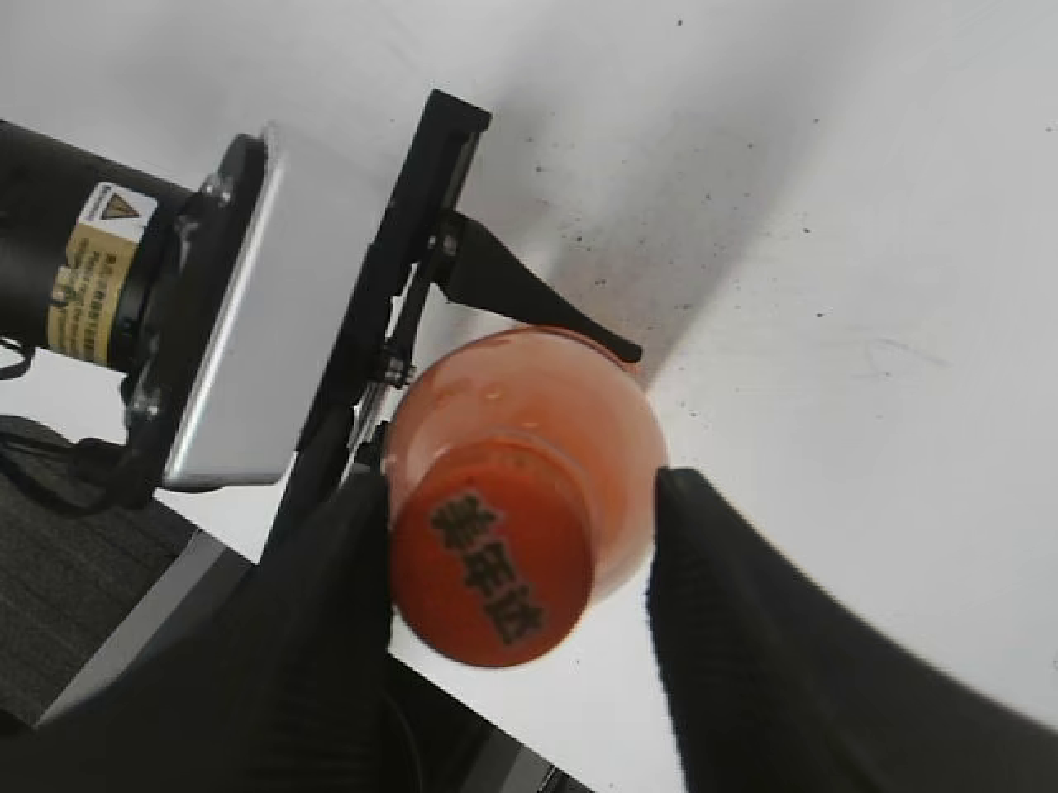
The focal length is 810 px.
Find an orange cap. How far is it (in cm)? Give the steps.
Position in the image: (490, 549)
Opposite edges: (491, 441), (491, 666)
Size in the image = 666 - 441 = 225 px
Physical size ≈ 2.9 cm
Depth = focal length × physical size / size in the image = 810 × 2.9 / 225 = 10.4 cm
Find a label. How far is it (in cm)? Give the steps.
Position in the image: (116, 215)
Opposite edges: (69, 355), (123, 187)
Size in the image = √((123 - 69)² + (355 - 187)²) = 176 px
Physical size ≈ 4.6 cm
Depth = focal length × physical size / size in the image = 810 × 4.6 / 176 = 21.2 cm
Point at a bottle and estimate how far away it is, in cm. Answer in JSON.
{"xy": [523, 461], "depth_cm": 10.8}
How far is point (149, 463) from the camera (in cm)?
15.3
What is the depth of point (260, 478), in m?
0.159
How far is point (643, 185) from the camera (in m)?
0.333
